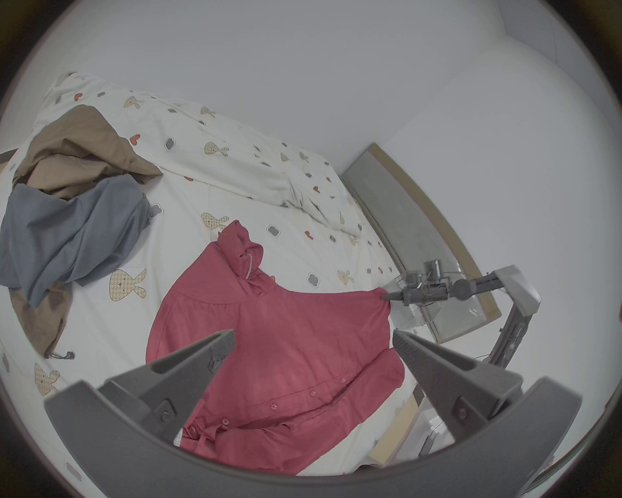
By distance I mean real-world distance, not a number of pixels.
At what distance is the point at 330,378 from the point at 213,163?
0.680m

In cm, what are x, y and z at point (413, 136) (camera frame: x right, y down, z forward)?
(83.6, -91.7, 107.2)

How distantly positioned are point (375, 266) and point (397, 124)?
1.209 meters

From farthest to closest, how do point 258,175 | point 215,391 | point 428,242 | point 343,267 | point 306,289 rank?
point 428,242, point 343,267, point 258,175, point 306,289, point 215,391

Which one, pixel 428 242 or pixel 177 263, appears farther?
pixel 428 242

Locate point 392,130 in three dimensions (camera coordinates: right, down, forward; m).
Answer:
(0.678, -0.991, 1.138)

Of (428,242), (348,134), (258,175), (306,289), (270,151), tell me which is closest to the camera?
(306,289)

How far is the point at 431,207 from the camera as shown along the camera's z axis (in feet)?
3.095

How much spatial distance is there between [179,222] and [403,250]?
3.761ft

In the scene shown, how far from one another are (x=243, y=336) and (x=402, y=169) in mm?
1450

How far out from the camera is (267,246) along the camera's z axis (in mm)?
462

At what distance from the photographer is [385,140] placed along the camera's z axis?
3.992ft

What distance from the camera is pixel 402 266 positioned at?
40.02 inches

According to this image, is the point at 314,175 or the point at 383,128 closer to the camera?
the point at 314,175

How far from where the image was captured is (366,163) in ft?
4.080

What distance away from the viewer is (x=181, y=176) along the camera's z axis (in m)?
0.401

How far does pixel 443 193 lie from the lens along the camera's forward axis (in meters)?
0.941

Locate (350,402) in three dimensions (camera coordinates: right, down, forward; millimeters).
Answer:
(92, 353, 299)

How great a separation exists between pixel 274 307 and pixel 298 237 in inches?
10.80

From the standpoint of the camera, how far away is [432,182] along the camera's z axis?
0.990 metres

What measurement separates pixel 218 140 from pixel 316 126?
27.60 inches

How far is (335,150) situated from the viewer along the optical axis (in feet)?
3.794
